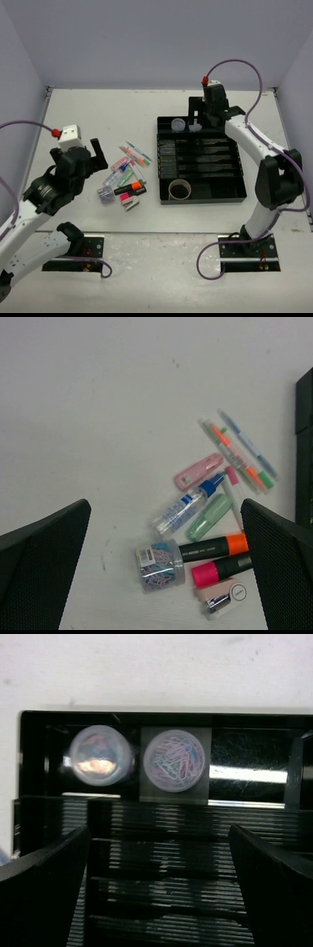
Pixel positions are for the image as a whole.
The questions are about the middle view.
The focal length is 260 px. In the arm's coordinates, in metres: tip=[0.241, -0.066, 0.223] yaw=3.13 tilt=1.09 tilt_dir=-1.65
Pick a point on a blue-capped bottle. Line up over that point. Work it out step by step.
Blue-capped bottle: pixel (182, 507)
Spot straight below the gripper: (148, 530)
Gap right in the picture ≈ 0.044 m
Gap up in the picture ≈ 0.030 m
Picture right, in the arm's axes = (cos(yaw), sin(yaw)) = (cos(3.13), sin(3.13)) = (-1.000, 0.012)
Picture up, in the arm's axes = (-sin(yaw), cos(yaw)) = (-0.012, -1.000)
Move = gap right × picture right + gap up × picture up = 0.044 × (-1.000, 0.012) + 0.030 × (-0.012, -1.000) = (-0.044, -0.029) m
New position = tip + move = (0.241, -0.066) + (-0.044, -0.029) = (0.197, -0.095) m
Distance to move = √((-0.044)² + (-0.029)²) = 0.053 m
Lined up before moving (within 0.02 m)? 0.053 ≥ 0.02, so no
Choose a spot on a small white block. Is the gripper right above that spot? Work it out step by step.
Small white block: pixel (225, 598)
Spot straight below the gripper: (148, 530)
Gap right in the picture ≈ 0.103 m
Gap up in the picture ≈ -0.091 m
Picture right, in the arm's axes = (cos(yaw), sin(yaw)) = (cos(3.13), sin(3.13)) = (-1.000, 0.012)
Picture up, in the arm's axes = (-sin(yaw), cos(yaw)) = (-0.012, -1.000)
Move = gap right × picture right + gap up × picture up = 0.103 × (-1.000, 0.012) + (-0.091) × (-0.012, -1.000) = (-0.102, 0.092) m
New position = tip + move = (0.241, -0.066) + (-0.102, 0.092) = (0.139, 0.026) m
Distance to move = √((-0.102)² + 0.092²) = 0.137 m
Lined up (within 0.02 m)? 0.137 ≥ 0.02, so no
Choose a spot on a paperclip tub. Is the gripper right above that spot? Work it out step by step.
Paperclip tub: pixel (159, 564)
Spot straight below the gripper: (148, 530)
Gap right in the picture ≈ 0.011 m
Gap up in the picture ≈ -0.042 m
Picture right, in the arm's axes = (cos(yaw), sin(yaw)) = (cos(3.13), sin(3.13)) = (-1.000, 0.012)
Picture up, in the arm's axes = (-sin(yaw), cos(yaw)) = (-0.012, -1.000)
Move = gap right × picture right + gap up × picture up = 0.011 × (-1.000, 0.012) + (-0.042) × (-0.012, -1.000) = (-0.010, 0.042) m
New position = tip + move = (0.241, -0.066) + (-0.010, 0.042) = (0.231, -0.024) m
Distance to move = √((-0.010)² + 0.042²) = 0.043 m
Lined up (within 0.02 m)? 0.043 ≥ 0.02, so no
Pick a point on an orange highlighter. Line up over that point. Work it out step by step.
Orange highlighter: pixel (215, 547)
Spot straight below the gripper: (148, 530)
Gap right in the picture ≈ 0.094 m
Gap up in the picture ≈ -0.024 m
Picture right, in the arm's axes = (cos(yaw), sin(yaw)) = (cos(3.13), sin(3.13)) = (-1.000, 0.012)
Picture up, in the arm's axes = (-sin(yaw), cos(yaw)) = (-0.012, -1.000)
Move = gap right × picture right + gap up × picture up = 0.094 × (-1.000, 0.012) + (-0.024) × (-0.012, -1.000) = (-0.094, 0.025) m
New position = tip + move = (0.241, -0.066) + (-0.094, 0.025) = (0.147, -0.041) m
Distance to move = √((-0.094)² + 0.025²) = 0.097 m
Lined up before moving (within 0.02 m)? 0.097 ≥ 0.02, so no
